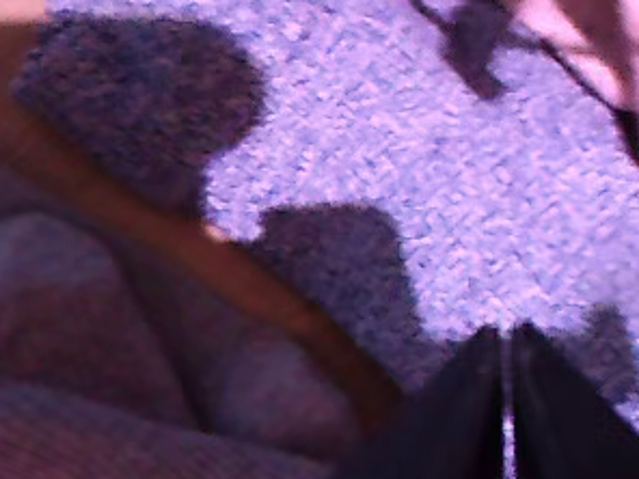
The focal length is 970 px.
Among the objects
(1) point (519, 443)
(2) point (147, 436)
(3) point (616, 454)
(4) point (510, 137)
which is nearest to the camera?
(3) point (616, 454)

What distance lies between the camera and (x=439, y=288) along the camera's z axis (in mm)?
234

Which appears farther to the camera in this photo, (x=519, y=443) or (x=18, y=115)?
(x=18, y=115)

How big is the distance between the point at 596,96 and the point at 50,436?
6.14 inches

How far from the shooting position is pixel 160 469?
0.705 ft

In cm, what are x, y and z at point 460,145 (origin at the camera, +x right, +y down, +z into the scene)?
(3.5, -2.3, 24.3)

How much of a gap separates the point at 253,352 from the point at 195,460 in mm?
36

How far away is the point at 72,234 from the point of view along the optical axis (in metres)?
0.234

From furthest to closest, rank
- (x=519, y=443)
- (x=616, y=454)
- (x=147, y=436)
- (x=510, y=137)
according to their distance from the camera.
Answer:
(x=510, y=137) > (x=147, y=436) > (x=519, y=443) > (x=616, y=454)

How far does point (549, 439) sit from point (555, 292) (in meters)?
0.139

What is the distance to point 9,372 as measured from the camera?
21.9cm

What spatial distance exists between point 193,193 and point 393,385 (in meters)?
0.069

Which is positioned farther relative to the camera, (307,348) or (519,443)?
(307,348)

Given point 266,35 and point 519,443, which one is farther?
point 266,35

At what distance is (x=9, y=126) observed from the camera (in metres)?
0.252

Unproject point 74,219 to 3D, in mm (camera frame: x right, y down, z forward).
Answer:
(-57, -5, 245)

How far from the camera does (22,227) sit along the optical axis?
0.762 ft

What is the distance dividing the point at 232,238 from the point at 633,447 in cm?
16.6

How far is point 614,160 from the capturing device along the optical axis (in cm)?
24.9

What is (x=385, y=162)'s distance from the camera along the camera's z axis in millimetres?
241

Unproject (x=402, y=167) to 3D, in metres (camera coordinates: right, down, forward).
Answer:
(0.020, -0.018, 0.241)

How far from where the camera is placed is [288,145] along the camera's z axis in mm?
237

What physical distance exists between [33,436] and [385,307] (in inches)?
3.08
